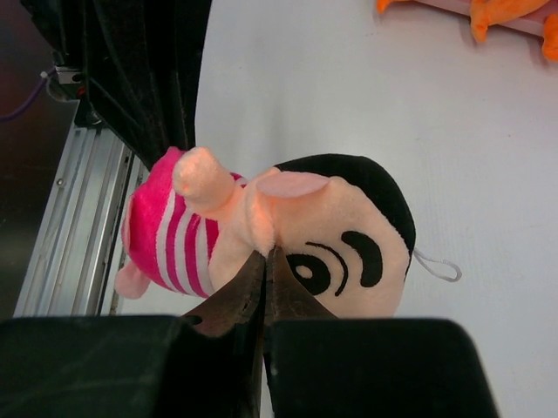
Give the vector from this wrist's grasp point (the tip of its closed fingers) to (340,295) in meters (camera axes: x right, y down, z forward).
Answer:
(0.032, 0.019, 0.006)

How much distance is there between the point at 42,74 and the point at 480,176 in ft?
2.04

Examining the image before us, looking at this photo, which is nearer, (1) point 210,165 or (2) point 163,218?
(1) point 210,165

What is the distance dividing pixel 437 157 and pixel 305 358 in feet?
1.37

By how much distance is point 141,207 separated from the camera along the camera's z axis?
0.581ft

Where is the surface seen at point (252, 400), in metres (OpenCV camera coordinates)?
(-0.006, 0.040, 0.073)

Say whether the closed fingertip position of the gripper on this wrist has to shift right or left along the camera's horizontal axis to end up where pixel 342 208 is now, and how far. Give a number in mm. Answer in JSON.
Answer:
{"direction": "right", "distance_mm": 29}

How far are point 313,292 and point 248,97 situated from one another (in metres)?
0.37

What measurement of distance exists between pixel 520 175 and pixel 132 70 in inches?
15.79

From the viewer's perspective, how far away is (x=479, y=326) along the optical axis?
1.084 feet

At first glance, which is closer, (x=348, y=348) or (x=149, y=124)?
(x=348, y=348)

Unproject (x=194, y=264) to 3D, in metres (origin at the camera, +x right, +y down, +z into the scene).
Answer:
(-0.042, 0.026, 0.170)

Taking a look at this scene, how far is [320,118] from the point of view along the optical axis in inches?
17.35

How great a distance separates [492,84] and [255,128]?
0.996 feet

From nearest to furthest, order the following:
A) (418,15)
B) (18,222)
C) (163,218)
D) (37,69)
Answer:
(163,218), (18,222), (418,15), (37,69)

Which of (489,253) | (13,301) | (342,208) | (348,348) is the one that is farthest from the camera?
(13,301)

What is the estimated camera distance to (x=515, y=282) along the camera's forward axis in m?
0.34

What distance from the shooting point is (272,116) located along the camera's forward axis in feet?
1.48

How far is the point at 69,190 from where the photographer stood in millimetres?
447

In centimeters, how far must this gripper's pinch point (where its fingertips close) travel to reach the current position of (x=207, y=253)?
3.4

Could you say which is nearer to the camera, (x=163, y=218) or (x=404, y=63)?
(x=163, y=218)

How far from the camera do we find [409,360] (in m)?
0.03

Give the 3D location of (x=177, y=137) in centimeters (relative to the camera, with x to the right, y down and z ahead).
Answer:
(-6.1, -4.4, 20.4)

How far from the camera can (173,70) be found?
188 mm

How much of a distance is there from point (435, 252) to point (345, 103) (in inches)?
8.53

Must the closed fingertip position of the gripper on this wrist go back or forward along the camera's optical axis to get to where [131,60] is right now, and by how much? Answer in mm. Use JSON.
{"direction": "forward", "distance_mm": 22}

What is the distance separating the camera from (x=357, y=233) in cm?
14.1
